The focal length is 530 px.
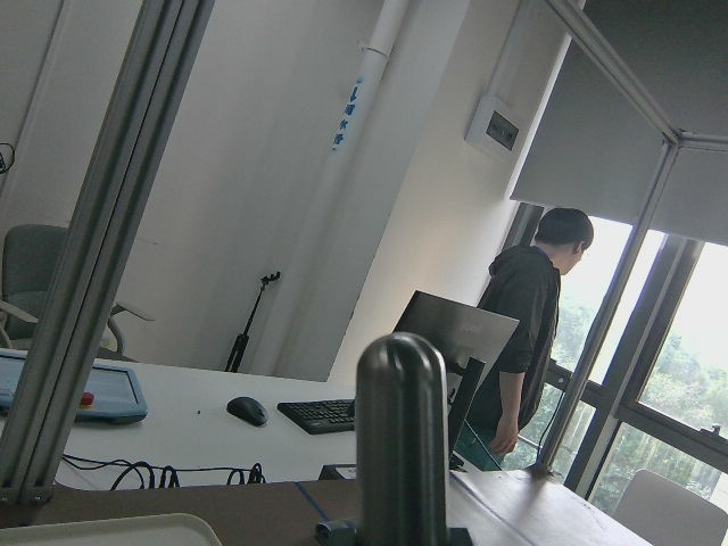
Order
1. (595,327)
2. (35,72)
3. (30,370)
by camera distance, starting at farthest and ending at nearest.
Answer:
1. (35,72)
2. (595,327)
3. (30,370)

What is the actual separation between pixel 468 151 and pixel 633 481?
167.3cm

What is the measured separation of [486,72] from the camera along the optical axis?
2640mm

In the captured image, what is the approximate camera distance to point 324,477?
1.01m

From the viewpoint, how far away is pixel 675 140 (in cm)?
131.8

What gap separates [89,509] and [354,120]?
2358mm

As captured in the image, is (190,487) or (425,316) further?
(425,316)

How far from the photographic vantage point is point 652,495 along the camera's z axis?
2065 mm

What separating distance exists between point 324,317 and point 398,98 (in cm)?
114.6

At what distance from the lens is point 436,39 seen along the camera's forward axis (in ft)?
8.27

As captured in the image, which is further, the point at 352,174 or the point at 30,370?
the point at 352,174

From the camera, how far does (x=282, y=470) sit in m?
1.10

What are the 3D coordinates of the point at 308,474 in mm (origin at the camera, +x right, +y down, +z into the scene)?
(-119, 422, 1124)

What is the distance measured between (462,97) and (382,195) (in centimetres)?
61.8

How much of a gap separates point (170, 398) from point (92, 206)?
79.8 cm

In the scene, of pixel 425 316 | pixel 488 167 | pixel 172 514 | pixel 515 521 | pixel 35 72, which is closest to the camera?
pixel 172 514

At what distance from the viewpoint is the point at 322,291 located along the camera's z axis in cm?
270.7

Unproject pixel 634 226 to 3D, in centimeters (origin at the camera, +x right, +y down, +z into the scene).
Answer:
(69.6, -12.7, 136.6)

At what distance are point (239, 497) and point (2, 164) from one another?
202.7cm

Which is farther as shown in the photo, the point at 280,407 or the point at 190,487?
the point at 280,407

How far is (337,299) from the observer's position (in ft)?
8.59

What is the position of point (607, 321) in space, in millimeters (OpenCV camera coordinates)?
(630, 117, 1370)

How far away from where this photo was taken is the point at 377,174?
8.539ft
